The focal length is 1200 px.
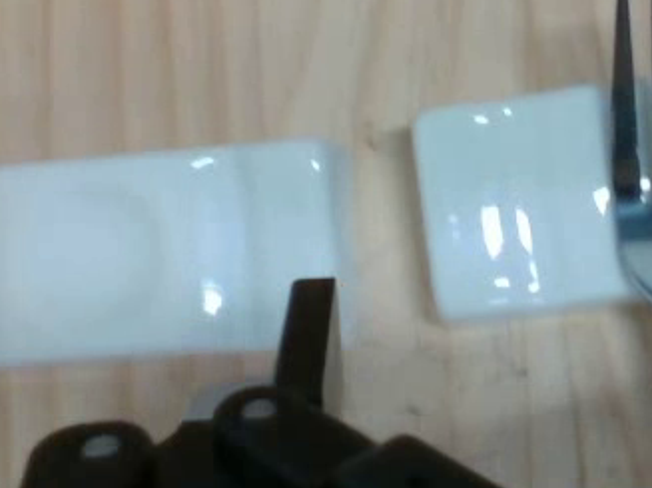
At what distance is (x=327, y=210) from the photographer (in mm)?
244

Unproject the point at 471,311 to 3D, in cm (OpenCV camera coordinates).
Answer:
(2.9, 1.4, 24.0)

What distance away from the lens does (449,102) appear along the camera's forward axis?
261 mm

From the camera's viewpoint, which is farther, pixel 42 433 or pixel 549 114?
pixel 42 433

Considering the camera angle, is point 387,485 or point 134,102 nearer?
point 387,485

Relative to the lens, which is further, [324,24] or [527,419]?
[324,24]

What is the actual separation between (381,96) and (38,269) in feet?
0.266

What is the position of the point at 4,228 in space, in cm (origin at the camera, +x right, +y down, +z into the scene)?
(-6.7, -0.4, 25.8)

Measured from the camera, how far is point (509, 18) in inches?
10.26

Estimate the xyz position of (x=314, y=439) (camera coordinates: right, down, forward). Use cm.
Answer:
(-0.1, 2.1, 13.0)

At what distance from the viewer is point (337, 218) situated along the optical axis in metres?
0.247

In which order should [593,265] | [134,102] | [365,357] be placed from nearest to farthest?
[593,265] < [365,357] < [134,102]

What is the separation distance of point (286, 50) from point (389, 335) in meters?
0.069

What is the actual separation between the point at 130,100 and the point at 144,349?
60 mm

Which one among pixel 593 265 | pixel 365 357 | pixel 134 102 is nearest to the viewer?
pixel 593 265

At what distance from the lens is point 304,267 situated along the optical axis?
245 mm

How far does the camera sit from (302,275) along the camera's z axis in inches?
9.63

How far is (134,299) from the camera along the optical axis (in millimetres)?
253

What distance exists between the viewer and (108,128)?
0.277 metres

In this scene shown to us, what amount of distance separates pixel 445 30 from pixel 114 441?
0.155 meters

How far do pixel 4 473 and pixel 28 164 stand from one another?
67mm

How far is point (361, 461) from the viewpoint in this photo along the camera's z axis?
4.67 inches
